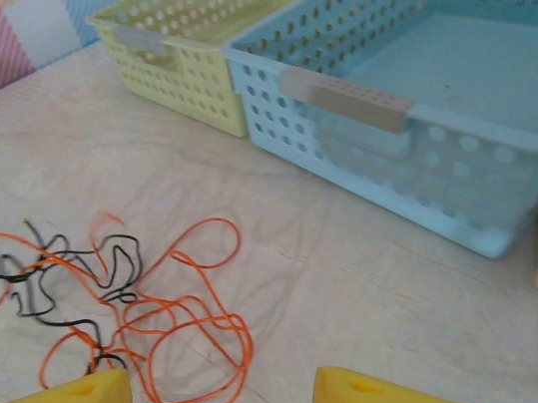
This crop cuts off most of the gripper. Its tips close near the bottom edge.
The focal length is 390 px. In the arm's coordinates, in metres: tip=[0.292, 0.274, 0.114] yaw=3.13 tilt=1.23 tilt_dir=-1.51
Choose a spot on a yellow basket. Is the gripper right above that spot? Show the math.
Yellow basket: pixel (165, 44)
Spot straight below the gripper: below the picture
Gap right in the picture ≈ -0.045 m
Gap up in the picture ≈ 0.280 m
Picture right, in the arm's axes = (cos(yaw), sin(yaw)) = (cos(3.13), sin(3.13)) = (-1.000, 0.012)
Picture up, in the arm's axes = (-sin(yaw), cos(yaw)) = (-0.012, -1.000)
Move = gap right × picture right + gap up × picture up = -0.045 × (-1.000, 0.012) + 0.280 × (-0.012, -1.000) = (0.042, -0.281) m
Target = tip + move = (0.292, 0.274) + (0.042, -0.281) = (0.334, -0.007) m
Distance to move = √(0.042² + (-0.281)²) = 0.284 m
Lined up (within 0.02 m)? 0.284 ≥ 0.02, so no
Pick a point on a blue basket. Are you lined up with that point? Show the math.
Blue basket: pixel (404, 100)
Spot straight below the gripper: below the picture
Gap right in the picture ≈ 0.085 m
Gap up in the picture ≈ 0.135 m
Picture right, in the arm's axes = (cos(yaw), sin(yaw)) = (cos(3.13), sin(3.13)) = (-1.000, 0.012)
Picture up, in the arm's axes = (-sin(yaw), cos(yaw)) = (-0.012, -1.000)
Move = gap right × picture right + gap up × picture up = 0.085 × (-1.000, 0.012) + 0.135 × (-0.012, -1.000) = (-0.087, -0.134) m
Target = tip + move = (0.292, 0.274) + (-0.087, -0.134) = (0.205, 0.140) m
Distance to move = √((-0.087)² + (-0.134)²) = 0.160 m
Lined up (within 0.02 m)? 0.160 ≥ 0.02, so no
